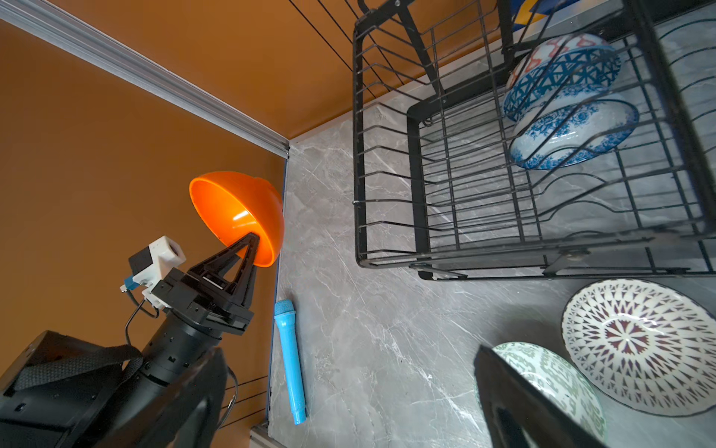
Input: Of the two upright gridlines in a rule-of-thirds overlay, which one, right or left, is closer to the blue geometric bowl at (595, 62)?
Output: Right
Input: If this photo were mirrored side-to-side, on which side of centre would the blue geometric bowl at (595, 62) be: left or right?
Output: Left
